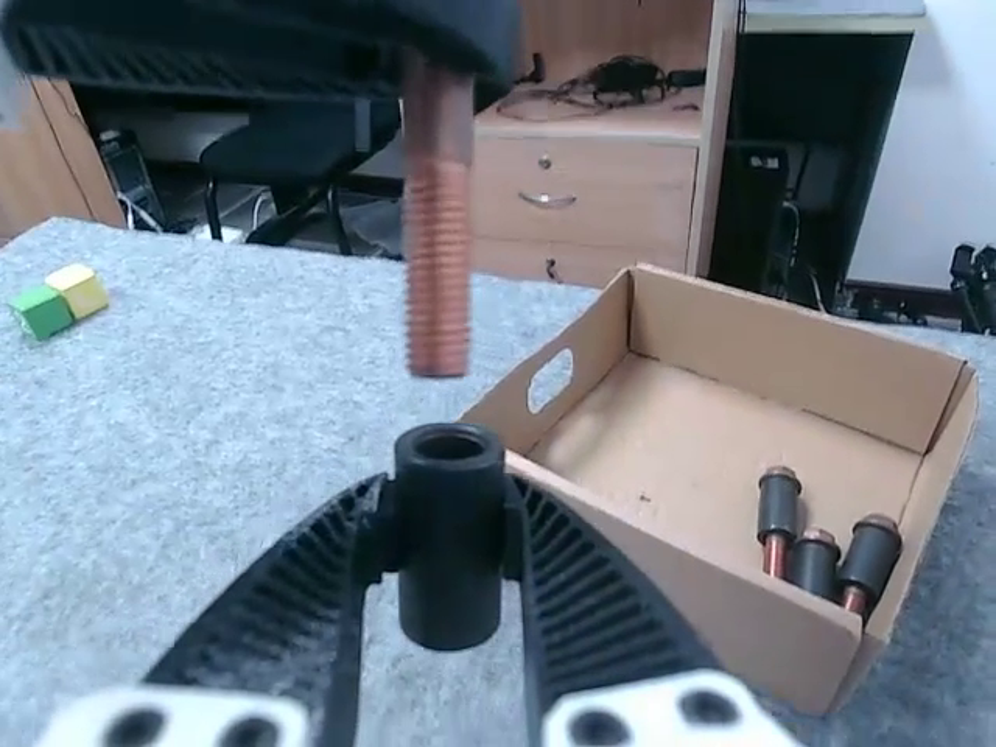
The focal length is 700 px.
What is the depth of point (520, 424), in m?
0.392
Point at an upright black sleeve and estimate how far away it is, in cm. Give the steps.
Position in the image: (450, 537)
Opposite edges: (441, 650), (448, 424)
Apparent size = √((448 − 441)² + (650 − 424)²) = 226 px
Real size ≈ 4.2 cm
Depth = focal length × real size / apparent size = 700 × 4.2 / 226 = 13.0 cm
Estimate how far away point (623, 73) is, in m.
1.233
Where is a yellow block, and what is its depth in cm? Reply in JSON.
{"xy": [84, 294], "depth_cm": 57.2}
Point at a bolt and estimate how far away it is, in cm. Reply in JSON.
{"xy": [434, 234], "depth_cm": 10.9}
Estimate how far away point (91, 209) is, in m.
1.690
